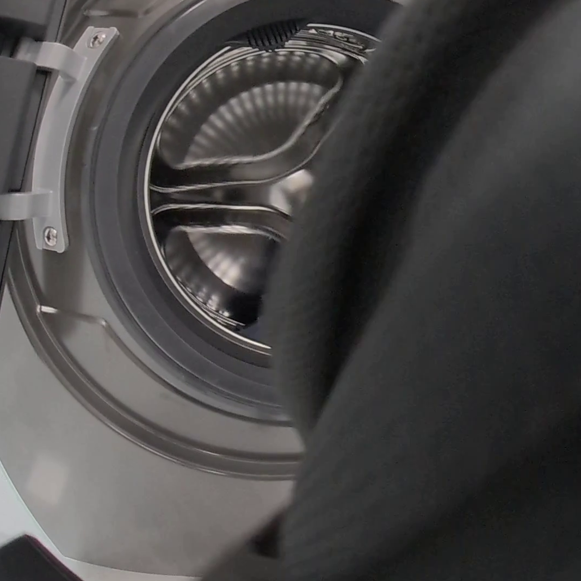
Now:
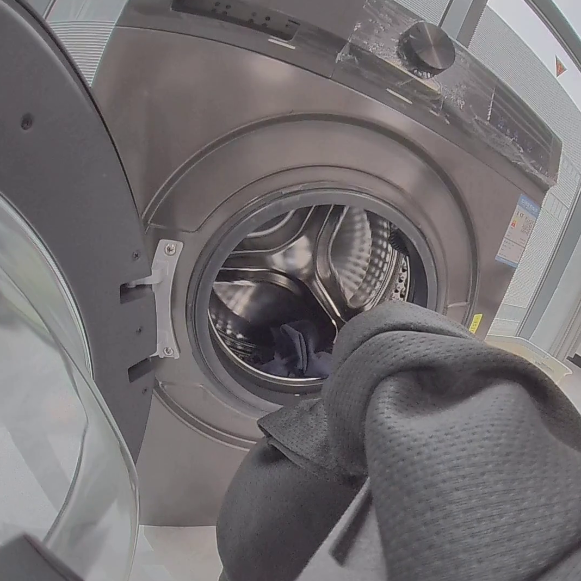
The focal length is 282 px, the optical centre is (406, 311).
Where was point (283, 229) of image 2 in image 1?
[288, 154]
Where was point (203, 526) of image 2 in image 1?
[155, 573]
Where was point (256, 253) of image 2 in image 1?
[249, 184]
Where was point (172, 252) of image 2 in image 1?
[100, 42]
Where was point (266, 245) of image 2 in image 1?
[262, 174]
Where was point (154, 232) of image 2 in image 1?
[86, 20]
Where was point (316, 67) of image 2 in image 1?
out of view
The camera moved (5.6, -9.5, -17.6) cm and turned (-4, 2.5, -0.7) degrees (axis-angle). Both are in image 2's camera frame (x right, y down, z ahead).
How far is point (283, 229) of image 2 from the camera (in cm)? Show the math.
In image 1: (288, 154)
Lens distortion: too large to triangulate
Depth by eye ≈ 51.0 cm
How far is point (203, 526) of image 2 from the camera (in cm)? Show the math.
In image 1: (155, 573)
Lens distortion: too large to triangulate
Depth by eye ≈ 37.4 cm
